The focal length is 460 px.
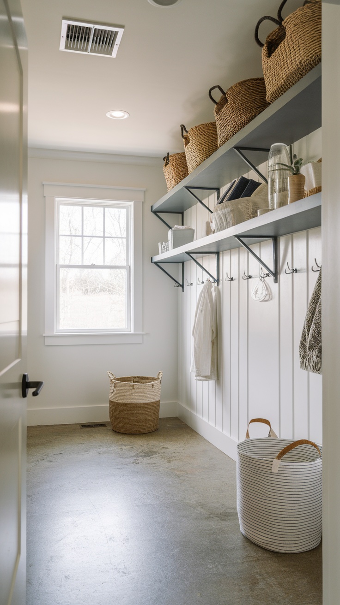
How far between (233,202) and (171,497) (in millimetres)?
1725

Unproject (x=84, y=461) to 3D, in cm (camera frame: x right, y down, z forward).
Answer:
(-60, 111, 318)

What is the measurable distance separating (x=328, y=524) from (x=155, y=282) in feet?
12.2

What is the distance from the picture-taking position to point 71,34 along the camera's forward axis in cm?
235

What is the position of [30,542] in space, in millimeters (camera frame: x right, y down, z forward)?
(-635, 1095, 2082)

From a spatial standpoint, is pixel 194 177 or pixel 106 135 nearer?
pixel 194 177

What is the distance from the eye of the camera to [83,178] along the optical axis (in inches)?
170

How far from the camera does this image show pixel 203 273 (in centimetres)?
379

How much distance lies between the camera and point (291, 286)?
2445mm

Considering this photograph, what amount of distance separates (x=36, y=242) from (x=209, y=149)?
1.95 meters

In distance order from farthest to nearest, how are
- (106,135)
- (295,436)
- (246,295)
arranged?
(106,135) → (246,295) → (295,436)

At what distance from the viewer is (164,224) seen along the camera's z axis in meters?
4.52

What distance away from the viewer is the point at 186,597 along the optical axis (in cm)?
170

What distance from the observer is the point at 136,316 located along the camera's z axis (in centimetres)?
443

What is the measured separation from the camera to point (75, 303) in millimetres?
4344

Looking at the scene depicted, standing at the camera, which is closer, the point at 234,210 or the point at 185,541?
the point at 185,541

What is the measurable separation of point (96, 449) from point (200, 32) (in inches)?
111

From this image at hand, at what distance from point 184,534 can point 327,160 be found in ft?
6.27

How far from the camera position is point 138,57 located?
8.36 ft

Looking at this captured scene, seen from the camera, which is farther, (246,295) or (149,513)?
(246,295)

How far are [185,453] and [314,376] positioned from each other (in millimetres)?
1489

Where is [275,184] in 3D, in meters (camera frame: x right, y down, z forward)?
(0.50, -0.57, 2.18)

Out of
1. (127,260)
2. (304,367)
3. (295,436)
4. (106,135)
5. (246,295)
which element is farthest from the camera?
(127,260)
